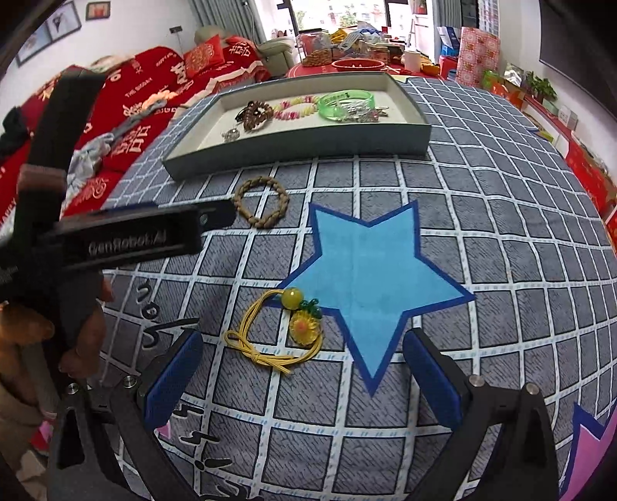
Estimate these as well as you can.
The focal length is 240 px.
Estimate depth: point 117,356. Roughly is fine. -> Estimated at 6 in.
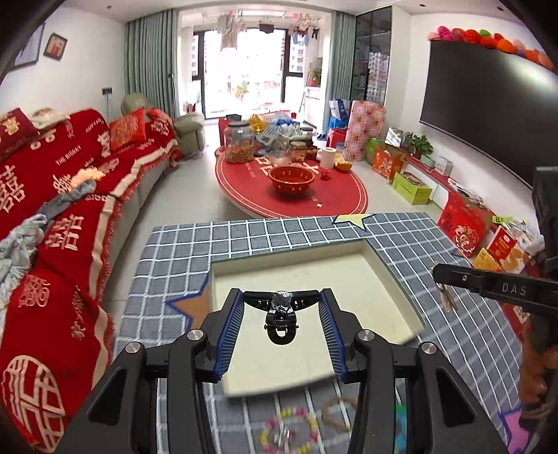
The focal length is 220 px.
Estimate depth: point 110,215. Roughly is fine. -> Estimated at 31 in.
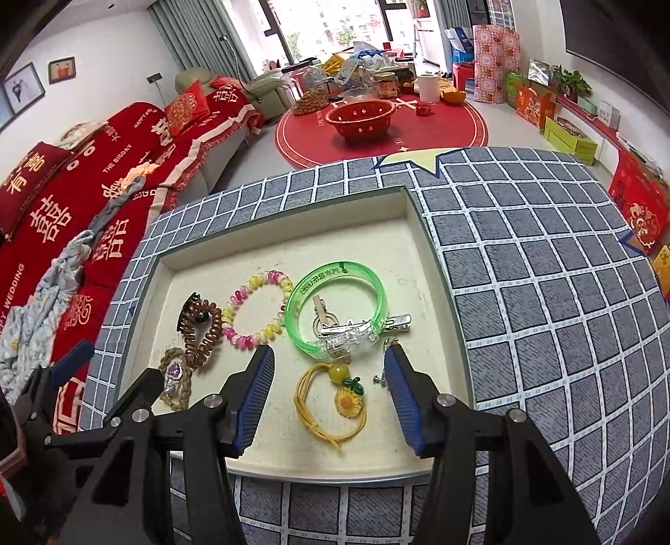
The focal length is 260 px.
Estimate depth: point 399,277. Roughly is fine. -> Estimated at 8 in.
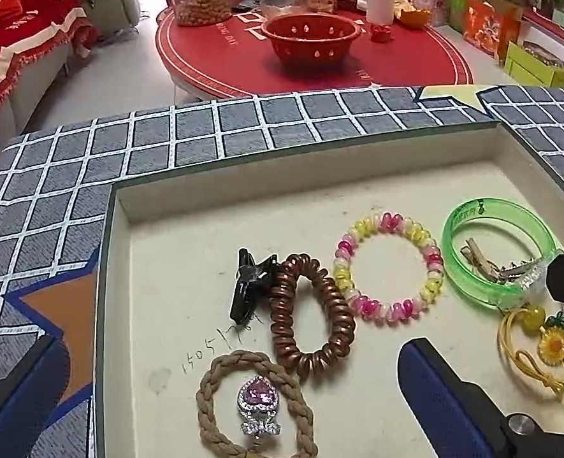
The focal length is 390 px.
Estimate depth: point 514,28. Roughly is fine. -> Estimated at 67 in.
